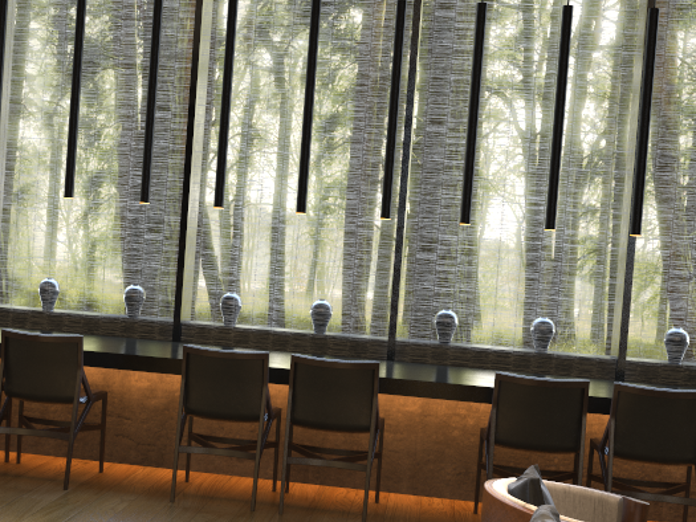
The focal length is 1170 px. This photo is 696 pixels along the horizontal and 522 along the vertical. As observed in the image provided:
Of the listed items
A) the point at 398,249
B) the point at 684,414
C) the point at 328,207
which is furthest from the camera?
the point at 328,207

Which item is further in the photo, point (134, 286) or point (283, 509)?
point (134, 286)

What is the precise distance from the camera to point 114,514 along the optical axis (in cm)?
567

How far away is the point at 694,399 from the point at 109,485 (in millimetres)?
3060

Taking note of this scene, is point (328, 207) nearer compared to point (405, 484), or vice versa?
point (405, 484)

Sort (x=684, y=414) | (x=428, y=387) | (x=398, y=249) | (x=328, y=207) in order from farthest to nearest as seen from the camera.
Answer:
(x=328, y=207), (x=398, y=249), (x=428, y=387), (x=684, y=414)

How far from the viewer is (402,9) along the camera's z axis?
22.4ft

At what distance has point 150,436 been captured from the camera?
694cm

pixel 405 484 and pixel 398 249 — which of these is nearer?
pixel 405 484

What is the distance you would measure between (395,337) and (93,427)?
92.1 inches

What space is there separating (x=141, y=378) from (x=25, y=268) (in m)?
15.4

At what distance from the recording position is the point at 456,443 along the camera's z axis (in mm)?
6803

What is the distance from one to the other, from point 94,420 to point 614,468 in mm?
3022

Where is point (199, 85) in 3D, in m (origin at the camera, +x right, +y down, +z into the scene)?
(-1.04, -1.23, 8.19)

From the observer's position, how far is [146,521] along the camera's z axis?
18.4ft

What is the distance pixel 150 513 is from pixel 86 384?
35.5 inches

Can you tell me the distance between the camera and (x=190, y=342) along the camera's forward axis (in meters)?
8.21

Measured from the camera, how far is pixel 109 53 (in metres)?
8.24

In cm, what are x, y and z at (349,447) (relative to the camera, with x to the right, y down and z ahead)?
(0, 108, 685)

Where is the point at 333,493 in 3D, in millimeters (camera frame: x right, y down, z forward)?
(-86, 1321, 6667)

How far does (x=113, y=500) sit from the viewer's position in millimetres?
5982

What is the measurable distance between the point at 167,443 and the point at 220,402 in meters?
0.94

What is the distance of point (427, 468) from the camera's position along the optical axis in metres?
6.82
